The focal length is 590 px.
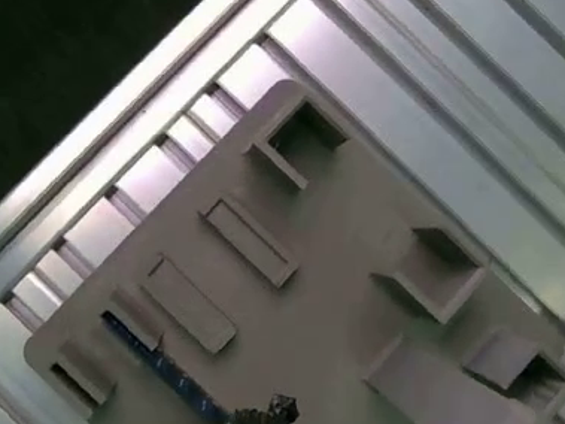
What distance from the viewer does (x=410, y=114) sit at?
1.110 ft

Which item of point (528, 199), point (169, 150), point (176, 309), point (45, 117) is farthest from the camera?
point (45, 117)

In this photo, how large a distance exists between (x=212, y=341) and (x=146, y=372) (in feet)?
0.13

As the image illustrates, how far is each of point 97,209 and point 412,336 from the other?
0.18 meters

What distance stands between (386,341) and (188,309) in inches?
4.27

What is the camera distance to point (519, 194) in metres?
0.35

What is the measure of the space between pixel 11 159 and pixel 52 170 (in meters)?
0.88

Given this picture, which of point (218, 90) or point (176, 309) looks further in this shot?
point (218, 90)

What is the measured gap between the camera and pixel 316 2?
0.34 meters

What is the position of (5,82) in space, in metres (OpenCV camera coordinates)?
(-0.540, -0.251, 1.093)

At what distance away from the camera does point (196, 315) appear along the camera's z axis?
304 millimetres

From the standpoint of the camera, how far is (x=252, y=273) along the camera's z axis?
12.50 inches

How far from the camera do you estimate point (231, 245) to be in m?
0.32

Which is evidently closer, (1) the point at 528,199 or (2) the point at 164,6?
(1) the point at 528,199

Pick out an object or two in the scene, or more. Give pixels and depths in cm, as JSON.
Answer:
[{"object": "grey fixture", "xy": [343, 273], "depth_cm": 32.5}]

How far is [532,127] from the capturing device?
0.35m

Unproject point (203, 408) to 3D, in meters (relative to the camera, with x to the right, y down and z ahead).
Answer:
(-0.040, 0.098, 0.296)

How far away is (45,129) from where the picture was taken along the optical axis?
109.8 centimetres
